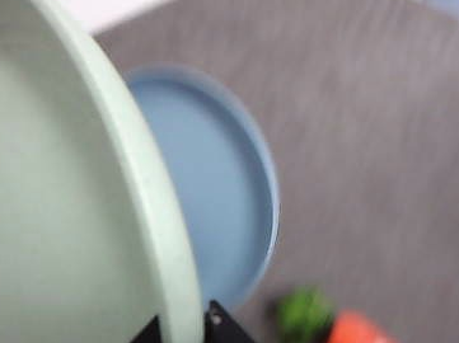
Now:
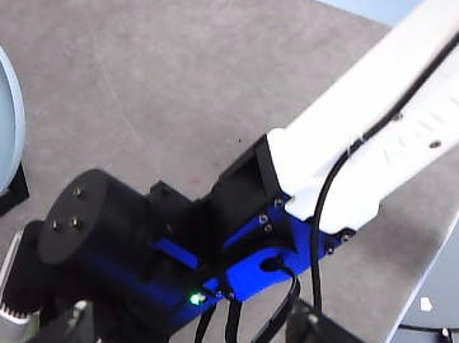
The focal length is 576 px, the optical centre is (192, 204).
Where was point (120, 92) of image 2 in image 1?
[331, 157]
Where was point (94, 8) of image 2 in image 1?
[290, 39]
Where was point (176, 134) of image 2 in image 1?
[406, 224]
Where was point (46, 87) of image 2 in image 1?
hidden
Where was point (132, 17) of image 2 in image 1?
[335, 54]
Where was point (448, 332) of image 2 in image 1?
out of view
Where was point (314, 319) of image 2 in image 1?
on the gripper
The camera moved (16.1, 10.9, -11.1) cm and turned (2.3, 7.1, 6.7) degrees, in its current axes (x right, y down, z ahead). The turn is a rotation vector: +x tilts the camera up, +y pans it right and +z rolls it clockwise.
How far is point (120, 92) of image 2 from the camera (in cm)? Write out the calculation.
Same point in image 1: (331, 157)
Lens distortion: small
Corrected for the turn = (331, 157) rotated by (-2.3, -7.1, -6.7) degrees = (252, 170)
Shift in x = 252 - 120 = 132 px
Pixels from centre = 252 - 192 = 60 px
Depth = (focal length × move right - pixels from centre × move ahead) / shift = (576 × 16.1 - 60 × (-11.1)) / 132 = (9273.6 - (-666)) / 132 = 9939.6 / 132 = 75.3 cm
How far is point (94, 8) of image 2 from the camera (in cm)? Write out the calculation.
Same point in image 1: (290, 39)
Lens distortion: small
Corrected for the turn = (290, 39) rotated by (-2.3, -7.1, -6.7) degrees = (199, 59)
Shift in x = 199 - 94 = 105 px
Pixels from centre = 199 - 192 = 7 px
Depth = (focal length × move right - pixels from centre × move ahead) / shift = (576 × 16.1 - 7 × (-11.1)) / 105 = (9273.6 - (-77.7)) / 105 = 9351.3 / 105 = 89.1 cm
